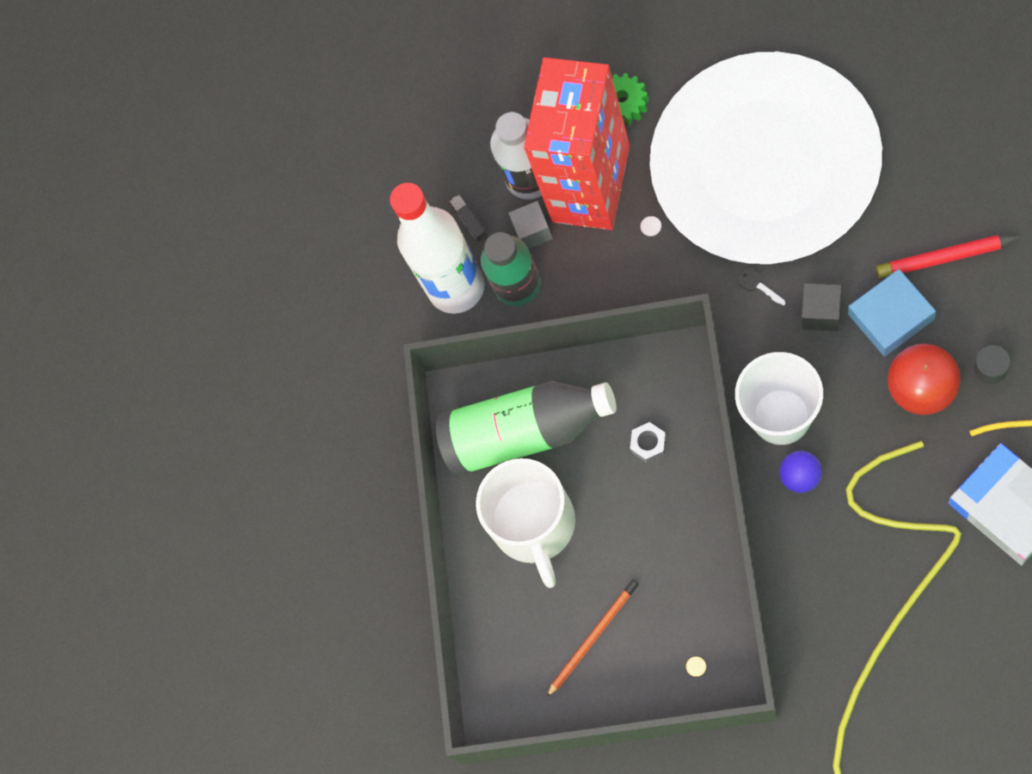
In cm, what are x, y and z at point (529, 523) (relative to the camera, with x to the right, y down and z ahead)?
(1.3, 13.3, 182.9)

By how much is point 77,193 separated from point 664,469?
0.712 metres

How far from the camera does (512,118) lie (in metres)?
1.835

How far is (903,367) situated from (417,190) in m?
0.484

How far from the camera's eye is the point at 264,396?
75.65 inches

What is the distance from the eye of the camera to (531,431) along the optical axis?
1.782 m

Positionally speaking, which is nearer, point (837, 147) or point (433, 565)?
point (433, 565)

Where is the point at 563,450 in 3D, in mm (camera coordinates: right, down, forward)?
(47, 62, 1849)

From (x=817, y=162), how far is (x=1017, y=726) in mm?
587

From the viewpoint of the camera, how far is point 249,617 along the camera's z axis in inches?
73.03

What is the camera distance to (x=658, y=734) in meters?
1.741

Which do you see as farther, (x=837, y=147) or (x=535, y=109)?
(x=837, y=147)

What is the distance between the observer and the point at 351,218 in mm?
1965

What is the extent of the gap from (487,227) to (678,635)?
1.538ft

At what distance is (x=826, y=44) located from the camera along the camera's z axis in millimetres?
1934

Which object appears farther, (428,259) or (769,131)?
(769,131)

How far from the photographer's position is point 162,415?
1934 millimetres
